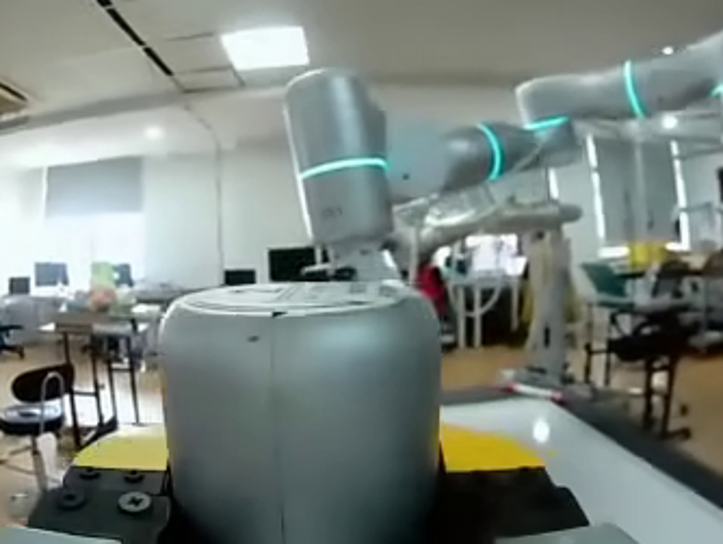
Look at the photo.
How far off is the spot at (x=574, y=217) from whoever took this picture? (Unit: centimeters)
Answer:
about 202.0 cm
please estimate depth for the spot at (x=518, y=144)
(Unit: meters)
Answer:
about 0.682 m
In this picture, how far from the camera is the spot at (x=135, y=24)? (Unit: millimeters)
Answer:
about 2453 mm
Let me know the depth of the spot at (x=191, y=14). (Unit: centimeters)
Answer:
about 247.7 cm
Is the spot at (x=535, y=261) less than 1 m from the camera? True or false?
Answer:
false
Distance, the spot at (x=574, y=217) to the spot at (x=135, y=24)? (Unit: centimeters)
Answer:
about 290.1 cm
